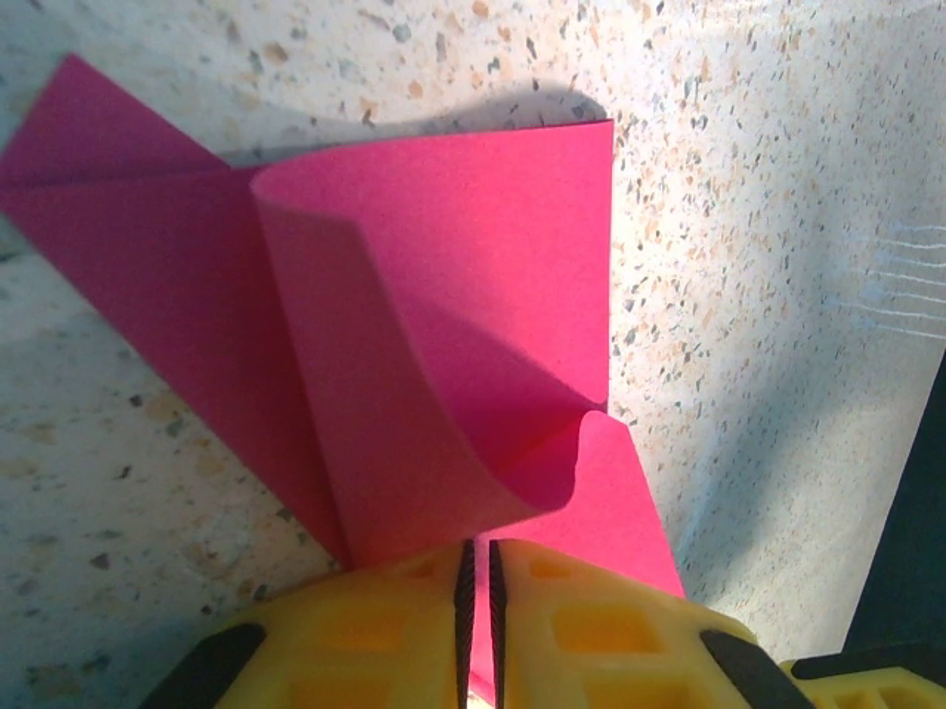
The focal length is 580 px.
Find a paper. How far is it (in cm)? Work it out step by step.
Location: (379, 313)
Edge pixels: (320, 541), (367, 143)
Span in the image = √((367 − 320)² + (541 − 143)²) = 401 px
True span ≈ 4.8 cm
Depth = focal length × true span ÷ span in the image = 580 × 4.8 ÷ 401 = 6.9 cm
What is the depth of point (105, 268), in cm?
4.9
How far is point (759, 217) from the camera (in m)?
0.146
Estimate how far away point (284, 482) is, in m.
0.067
